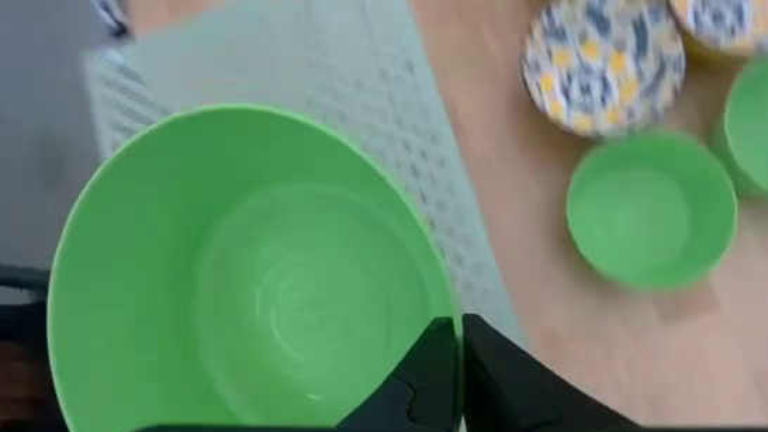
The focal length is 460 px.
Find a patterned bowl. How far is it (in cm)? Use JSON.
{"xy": [604, 47], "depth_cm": 38.6}
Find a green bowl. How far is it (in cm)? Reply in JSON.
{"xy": [650, 192], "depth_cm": 37.9}
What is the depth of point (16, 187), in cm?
126.9
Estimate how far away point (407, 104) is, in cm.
27.3
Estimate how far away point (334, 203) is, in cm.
14.6
